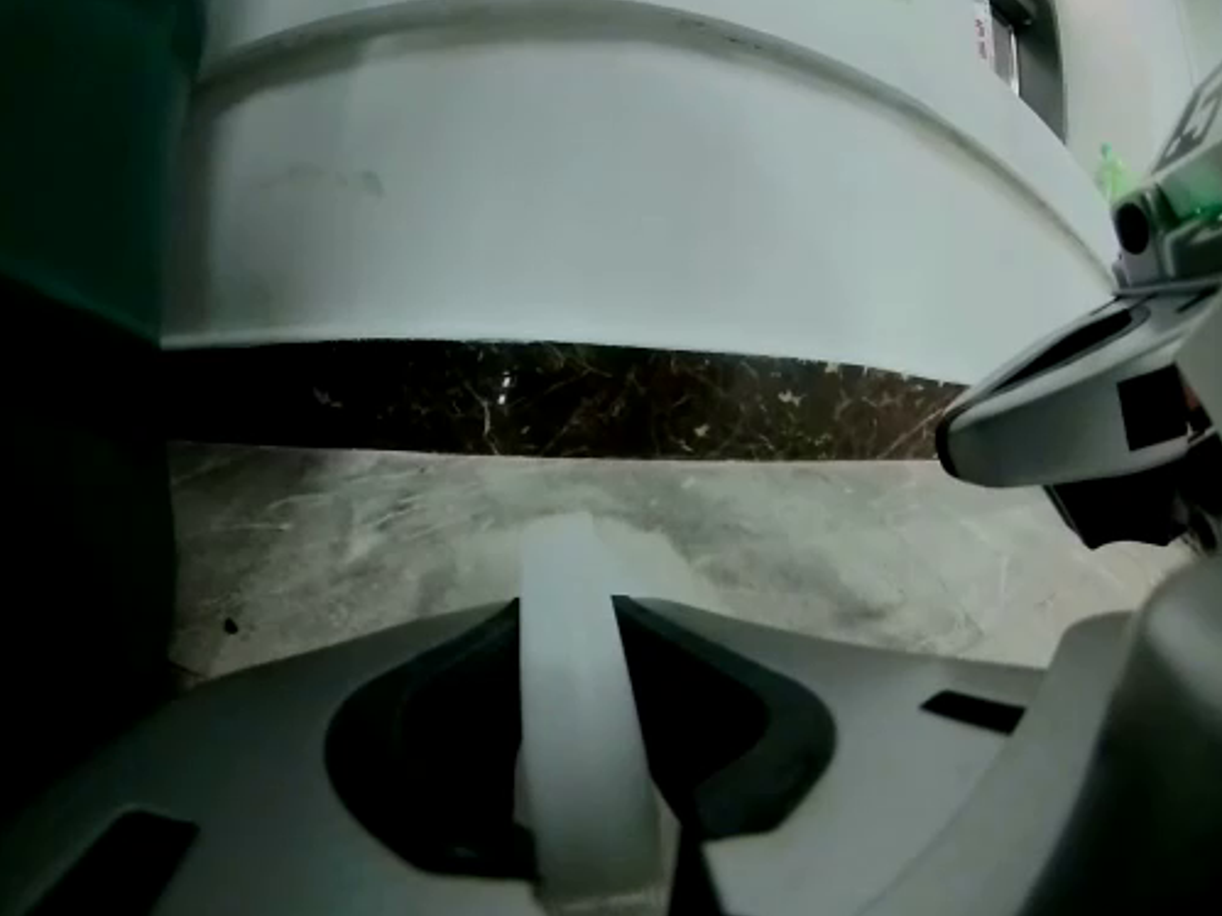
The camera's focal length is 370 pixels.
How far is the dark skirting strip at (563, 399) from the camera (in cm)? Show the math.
Physical size ≈ 8.7 cm
Endpoints: (562, 457), (565, 347)
Apparent size = √((565 - 562)² + (457 - 347)²) = 110 px
Distance = focal length × physical size / apparent size = 370 × 8.7 / 110 = 29.3 cm
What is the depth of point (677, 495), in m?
0.26
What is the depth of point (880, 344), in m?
0.27
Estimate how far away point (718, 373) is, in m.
0.27
